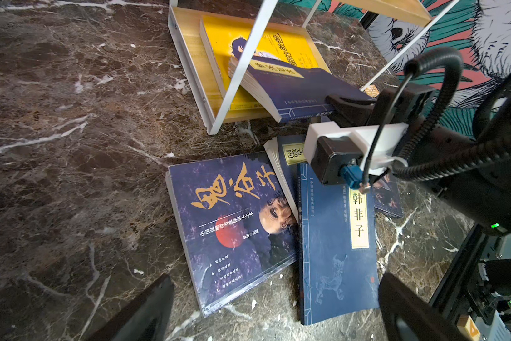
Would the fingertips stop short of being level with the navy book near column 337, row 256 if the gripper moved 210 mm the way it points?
Nope.
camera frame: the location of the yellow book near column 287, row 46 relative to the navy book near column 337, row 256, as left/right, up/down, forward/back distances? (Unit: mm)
63 to the left, 322 up, 96 forward
